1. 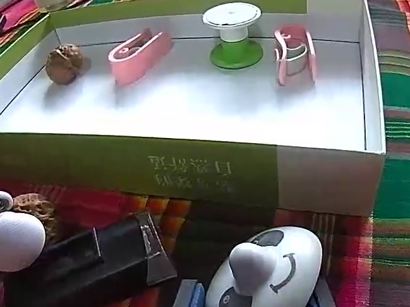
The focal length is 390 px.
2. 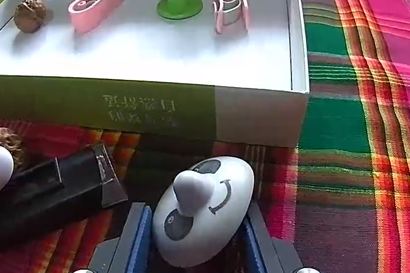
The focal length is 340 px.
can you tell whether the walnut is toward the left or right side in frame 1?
left

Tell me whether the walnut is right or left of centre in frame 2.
left

